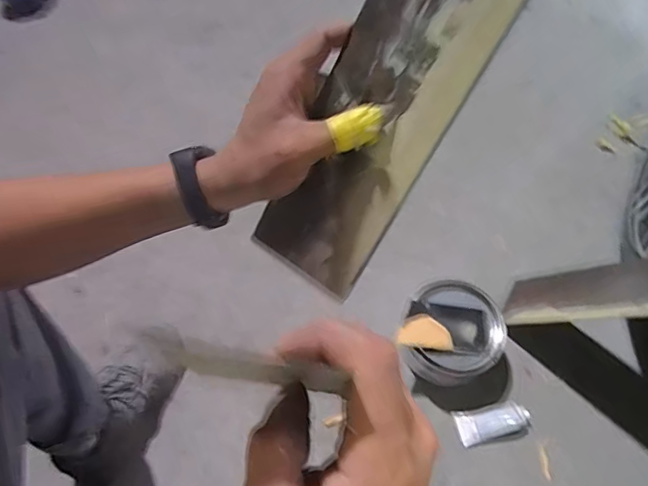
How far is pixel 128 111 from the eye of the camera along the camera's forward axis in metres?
1.293

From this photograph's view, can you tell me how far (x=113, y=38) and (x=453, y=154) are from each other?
3.033 feet

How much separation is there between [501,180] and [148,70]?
93.6 centimetres

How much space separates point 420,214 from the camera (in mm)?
878

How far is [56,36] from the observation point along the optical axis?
45.61 inches

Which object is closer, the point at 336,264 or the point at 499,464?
the point at 336,264

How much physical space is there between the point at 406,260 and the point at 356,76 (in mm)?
579

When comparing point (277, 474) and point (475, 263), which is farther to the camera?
point (475, 263)

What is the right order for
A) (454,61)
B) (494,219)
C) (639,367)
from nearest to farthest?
(454,61) → (639,367) → (494,219)

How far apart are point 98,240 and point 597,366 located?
81.9cm

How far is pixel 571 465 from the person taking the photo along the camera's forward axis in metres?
0.709

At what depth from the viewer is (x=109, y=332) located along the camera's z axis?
84.4cm

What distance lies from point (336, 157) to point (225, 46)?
1.053m

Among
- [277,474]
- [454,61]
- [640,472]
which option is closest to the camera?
[277,474]

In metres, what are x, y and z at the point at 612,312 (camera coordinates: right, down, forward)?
(0.382, 0.092, 0.627)

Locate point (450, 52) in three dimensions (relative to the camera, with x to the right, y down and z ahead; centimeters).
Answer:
(7.8, -11.7, 28.8)

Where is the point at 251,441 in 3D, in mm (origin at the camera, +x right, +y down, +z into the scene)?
(-27, 75, 174)

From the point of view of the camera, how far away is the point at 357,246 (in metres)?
0.331

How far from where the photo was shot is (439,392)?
2.614ft

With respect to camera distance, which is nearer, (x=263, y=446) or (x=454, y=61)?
(x=263, y=446)

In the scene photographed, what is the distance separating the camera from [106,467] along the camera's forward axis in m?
0.720

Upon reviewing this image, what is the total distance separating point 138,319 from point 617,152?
3.282 ft

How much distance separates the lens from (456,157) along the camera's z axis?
87.1 cm
